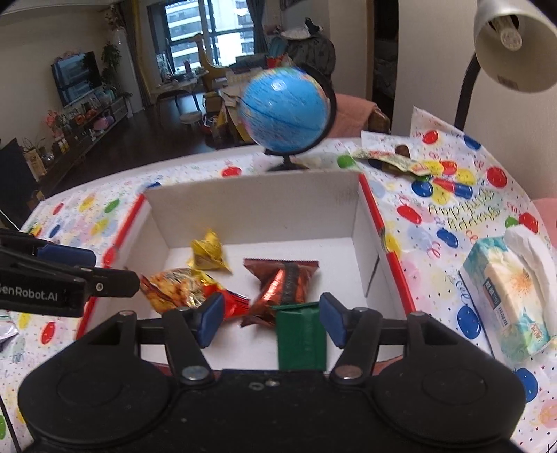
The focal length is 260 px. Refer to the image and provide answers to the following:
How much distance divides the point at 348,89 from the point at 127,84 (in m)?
3.825

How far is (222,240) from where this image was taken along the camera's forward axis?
1.181 feet

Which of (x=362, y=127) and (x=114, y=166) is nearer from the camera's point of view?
(x=362, y=127)

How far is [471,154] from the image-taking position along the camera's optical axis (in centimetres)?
38.0

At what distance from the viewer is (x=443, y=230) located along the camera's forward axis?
336 millimetres

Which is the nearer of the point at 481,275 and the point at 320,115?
the point at 481,275

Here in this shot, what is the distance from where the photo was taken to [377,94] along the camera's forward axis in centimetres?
295.1

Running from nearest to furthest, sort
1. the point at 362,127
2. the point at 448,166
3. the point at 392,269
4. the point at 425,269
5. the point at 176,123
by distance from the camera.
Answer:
1. the point at 392,269
2. the point at 425,269
3. the point at 448,166
4. the point at 362,127
5. the point at 176,123

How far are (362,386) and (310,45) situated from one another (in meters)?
2.077

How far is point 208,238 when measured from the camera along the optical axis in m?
0.338

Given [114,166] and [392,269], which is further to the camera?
[114,166]

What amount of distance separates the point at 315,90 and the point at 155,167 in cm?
42.5

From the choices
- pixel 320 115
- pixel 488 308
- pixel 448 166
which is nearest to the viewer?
pixel 488 308

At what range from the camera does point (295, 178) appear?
0.295 metres

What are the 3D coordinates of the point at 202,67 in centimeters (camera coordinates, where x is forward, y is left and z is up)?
(341.9, 115.6, 274.7)

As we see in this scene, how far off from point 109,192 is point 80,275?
51.5 centimetres

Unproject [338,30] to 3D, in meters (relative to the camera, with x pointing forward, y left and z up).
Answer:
(1.415, -0.480, 1.527)

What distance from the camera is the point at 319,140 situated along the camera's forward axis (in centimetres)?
39.1

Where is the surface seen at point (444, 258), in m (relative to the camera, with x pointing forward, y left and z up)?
(0.299, -0.233, -0.028)

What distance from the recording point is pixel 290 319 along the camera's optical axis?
0.230 m

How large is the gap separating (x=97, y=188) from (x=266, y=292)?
22.03 inches

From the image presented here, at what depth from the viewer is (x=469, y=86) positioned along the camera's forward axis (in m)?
0.324

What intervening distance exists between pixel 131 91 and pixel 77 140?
1.800 meters
